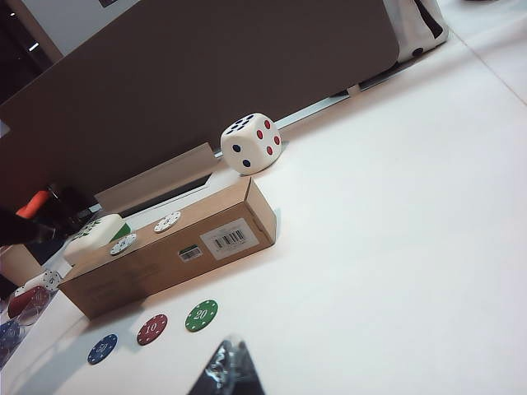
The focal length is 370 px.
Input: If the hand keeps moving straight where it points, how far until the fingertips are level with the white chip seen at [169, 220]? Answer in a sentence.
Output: That'd be 32.8 cm.
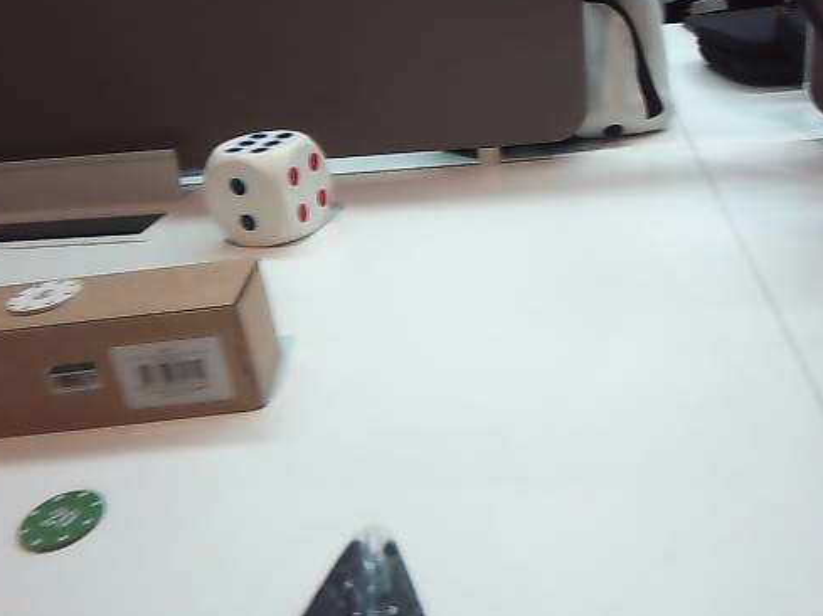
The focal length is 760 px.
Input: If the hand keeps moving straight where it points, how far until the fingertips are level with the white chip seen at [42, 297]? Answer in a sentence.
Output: That'd be 29.5 cm.
